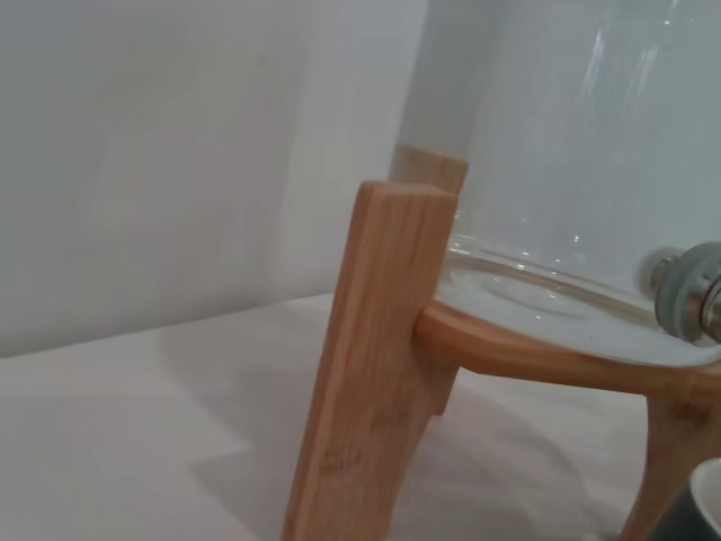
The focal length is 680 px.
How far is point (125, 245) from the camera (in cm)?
38.6
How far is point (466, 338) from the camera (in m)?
0.221
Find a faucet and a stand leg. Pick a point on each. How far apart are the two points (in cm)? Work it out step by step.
Faucet: pixel (690, 295), depth ≈ 21.3 cm
Stand leg: pixel (372, 361), depth ≈ 22.6 cm
Offset in the image plane ≈ 10.0 cm
Depth offset = 22.6 - 21.3 = 1.3 cm
Distance = sqrt(offset in the image plane^2 + depth offset^2) = sqrt(10.0^2 + 1.3^2) = 10.1 cm
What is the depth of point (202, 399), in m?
0.341
